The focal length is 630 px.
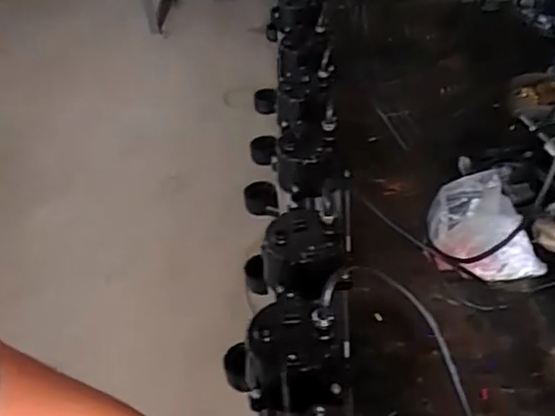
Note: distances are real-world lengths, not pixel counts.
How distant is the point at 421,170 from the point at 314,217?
0.464m

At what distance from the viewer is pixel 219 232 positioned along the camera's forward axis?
2365mm

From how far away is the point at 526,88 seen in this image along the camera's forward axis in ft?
4.139

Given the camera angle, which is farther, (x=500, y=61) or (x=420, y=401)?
(x=500, y=61)

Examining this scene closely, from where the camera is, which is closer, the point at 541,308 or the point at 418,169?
the point at 541,308

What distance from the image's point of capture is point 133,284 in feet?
7.940

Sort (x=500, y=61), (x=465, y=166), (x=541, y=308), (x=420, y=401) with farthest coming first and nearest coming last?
(x=500, y=61) > (x=465, y=166) > (x=541, y=308) > (x=420, y=401)

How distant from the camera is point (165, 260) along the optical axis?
240.9 centimetres

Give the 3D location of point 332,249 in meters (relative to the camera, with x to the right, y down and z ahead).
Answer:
(0.061, 0.045, 0.689)

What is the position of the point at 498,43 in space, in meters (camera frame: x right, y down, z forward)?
(0.504, -0.376, 1.416)

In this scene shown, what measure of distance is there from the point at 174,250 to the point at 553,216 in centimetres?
165.6

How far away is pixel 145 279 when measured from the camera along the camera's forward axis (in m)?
2.413

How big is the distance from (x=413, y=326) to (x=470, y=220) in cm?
20.4

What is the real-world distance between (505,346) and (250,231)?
1.570 meters

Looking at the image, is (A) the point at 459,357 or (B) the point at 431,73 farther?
(B) the point at 431,73

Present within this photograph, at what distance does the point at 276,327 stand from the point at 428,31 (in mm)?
1056

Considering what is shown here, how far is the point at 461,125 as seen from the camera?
4.059 feet

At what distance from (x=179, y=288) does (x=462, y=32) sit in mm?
1416

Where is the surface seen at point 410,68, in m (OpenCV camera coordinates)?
(0.318, -0.334, 1.490)

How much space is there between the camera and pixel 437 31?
1.447 m

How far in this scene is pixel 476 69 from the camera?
131.8cm

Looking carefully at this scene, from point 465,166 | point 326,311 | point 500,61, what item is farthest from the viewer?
point 500,61

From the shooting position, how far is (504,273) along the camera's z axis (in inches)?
35.20
